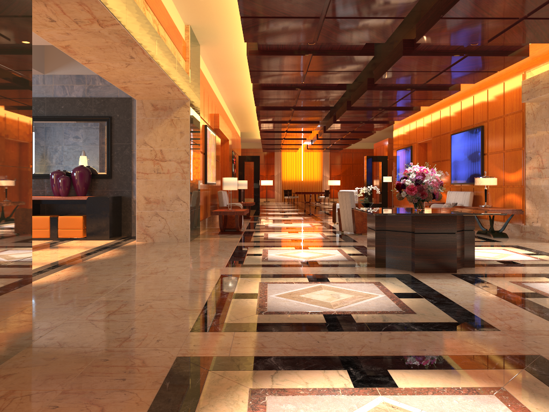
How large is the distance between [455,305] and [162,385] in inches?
111

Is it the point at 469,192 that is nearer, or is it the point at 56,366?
the point at 56,366

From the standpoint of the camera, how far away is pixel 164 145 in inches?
360

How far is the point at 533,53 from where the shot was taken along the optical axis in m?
9.62

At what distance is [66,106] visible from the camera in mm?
10171

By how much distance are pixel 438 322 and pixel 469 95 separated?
409 inches

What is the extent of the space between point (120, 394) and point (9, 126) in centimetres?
174

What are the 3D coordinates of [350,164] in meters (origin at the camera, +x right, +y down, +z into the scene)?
(5.40, -1.59, 33.56)

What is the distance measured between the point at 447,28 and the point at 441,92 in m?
4.71

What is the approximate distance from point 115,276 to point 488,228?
933 cm

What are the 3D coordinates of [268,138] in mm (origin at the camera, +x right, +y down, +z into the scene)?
(-281, -2225, 21650)

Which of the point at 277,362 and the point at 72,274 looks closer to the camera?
the point at 277,362

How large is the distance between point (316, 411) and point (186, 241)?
715 centimetres

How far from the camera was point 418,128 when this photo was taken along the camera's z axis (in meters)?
16.9

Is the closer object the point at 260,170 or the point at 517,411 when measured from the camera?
the point at 517,411

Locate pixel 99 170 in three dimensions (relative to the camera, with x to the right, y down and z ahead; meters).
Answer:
(-3.74, -0.34, 10.16)

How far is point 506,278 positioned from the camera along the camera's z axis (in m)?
5.51

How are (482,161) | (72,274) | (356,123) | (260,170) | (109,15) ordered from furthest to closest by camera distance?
1. (260,170)
2. (356,123)
3. (482,161)
4. (72,274)
5. (109,15)

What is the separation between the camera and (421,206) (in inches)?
254

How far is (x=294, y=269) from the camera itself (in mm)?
6154

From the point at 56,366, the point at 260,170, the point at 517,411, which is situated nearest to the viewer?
the point at 517,411

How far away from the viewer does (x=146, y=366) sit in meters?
2.81

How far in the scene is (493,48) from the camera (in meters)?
7.92
